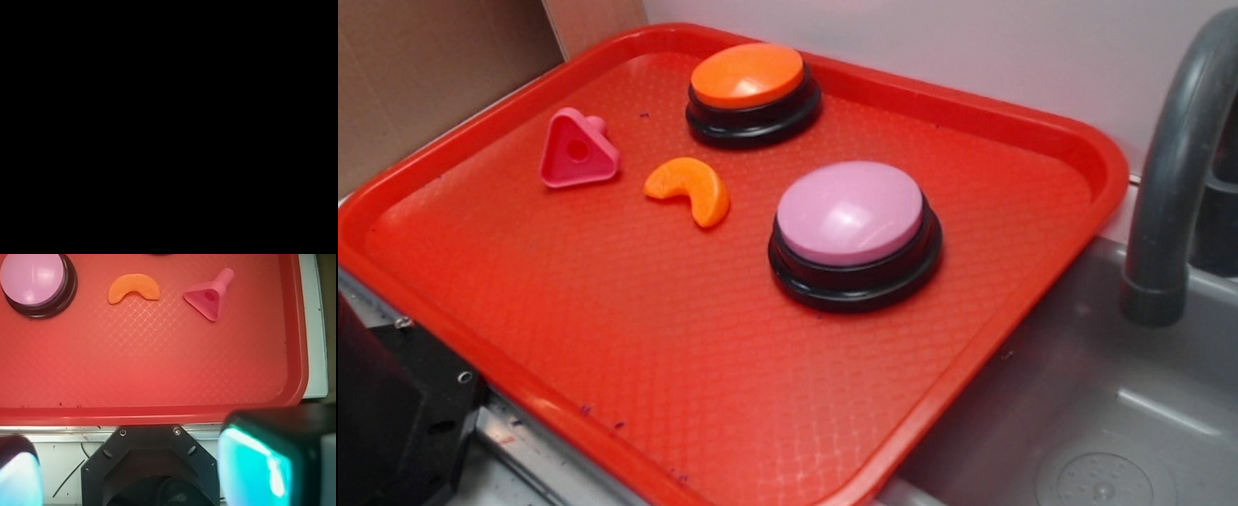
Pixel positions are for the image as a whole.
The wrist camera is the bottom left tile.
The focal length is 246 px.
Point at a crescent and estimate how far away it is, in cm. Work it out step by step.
Pixel: (134, 288)
Edge pixels: (109, 289), (159, 285)
Span in the image = sqrt((159 - 109)**2 + (289 - 285)**2) = 50 px
Real span ~ 5.7 cm
Depth = focal length * real span / span in the image = 246 * 5.7 / 50 = 28.0 cm
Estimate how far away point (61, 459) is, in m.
0.286
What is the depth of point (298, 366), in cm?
28.5
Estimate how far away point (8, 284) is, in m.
0.258
